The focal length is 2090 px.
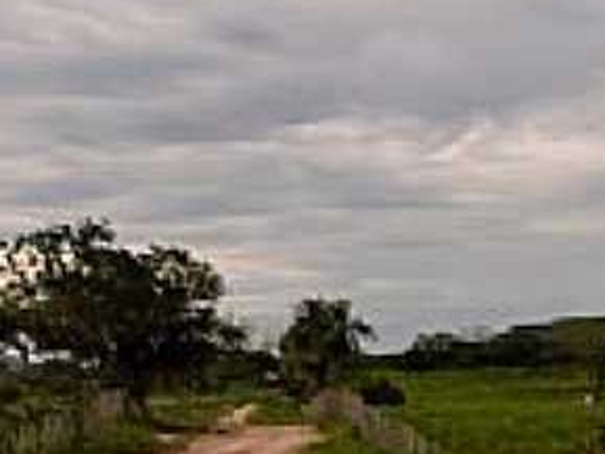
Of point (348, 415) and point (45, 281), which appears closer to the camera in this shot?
point (45, 281)

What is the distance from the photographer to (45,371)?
186ft

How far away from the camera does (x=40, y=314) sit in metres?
54.6

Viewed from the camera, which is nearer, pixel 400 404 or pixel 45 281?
pixel 45 281

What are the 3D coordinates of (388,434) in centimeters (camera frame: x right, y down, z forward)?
(213, 515, 5206)

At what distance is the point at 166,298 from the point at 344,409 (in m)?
8.98

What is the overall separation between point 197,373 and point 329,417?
491 cm

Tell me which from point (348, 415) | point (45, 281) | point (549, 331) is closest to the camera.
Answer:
point (549, 331)

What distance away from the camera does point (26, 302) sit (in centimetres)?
5460

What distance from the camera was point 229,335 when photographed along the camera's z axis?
76523 mm

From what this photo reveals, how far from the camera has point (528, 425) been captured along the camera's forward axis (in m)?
57.0

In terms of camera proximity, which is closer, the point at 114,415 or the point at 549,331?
the point at 549,331

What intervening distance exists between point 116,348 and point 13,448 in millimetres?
17198

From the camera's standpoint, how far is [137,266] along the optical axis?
60.6 metres

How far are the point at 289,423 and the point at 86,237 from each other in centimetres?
1716

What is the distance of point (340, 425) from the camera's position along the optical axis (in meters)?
65.3

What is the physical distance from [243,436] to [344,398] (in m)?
13.8

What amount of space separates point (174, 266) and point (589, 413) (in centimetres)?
1370

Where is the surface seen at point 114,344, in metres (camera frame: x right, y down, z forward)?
(-5.47, 3.41, 60.69)

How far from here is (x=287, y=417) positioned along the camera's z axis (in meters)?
77.9

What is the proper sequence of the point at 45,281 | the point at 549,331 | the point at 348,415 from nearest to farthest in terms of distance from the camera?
1. the point at 549,331
2. the point at 45,281
3. the point at 348,415

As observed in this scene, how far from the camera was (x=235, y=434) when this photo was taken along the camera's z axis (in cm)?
6148

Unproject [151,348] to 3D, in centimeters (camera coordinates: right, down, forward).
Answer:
(-460, 371, 6378)
